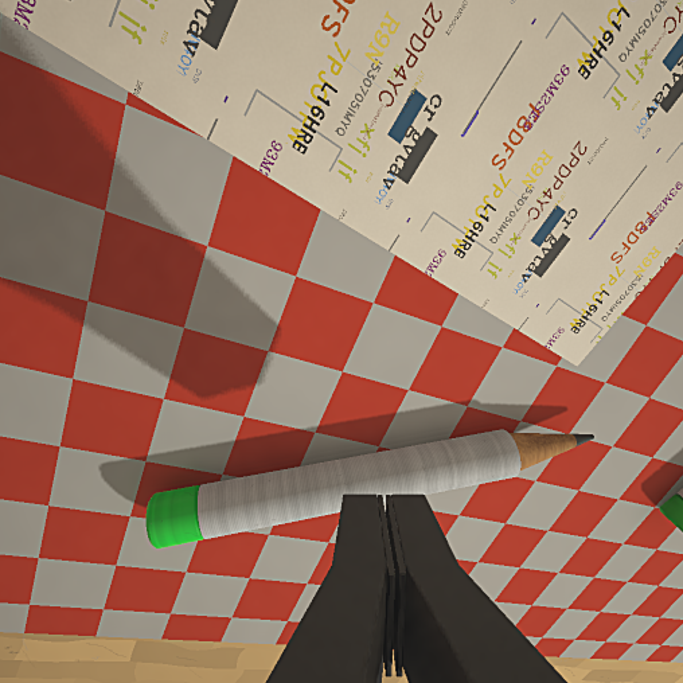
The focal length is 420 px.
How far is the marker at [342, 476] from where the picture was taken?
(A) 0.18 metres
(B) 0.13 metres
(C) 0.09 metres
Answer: B
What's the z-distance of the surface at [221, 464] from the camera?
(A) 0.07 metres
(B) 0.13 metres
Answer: B
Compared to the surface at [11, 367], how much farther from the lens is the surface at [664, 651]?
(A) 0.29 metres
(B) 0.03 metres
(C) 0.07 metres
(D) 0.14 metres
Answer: D
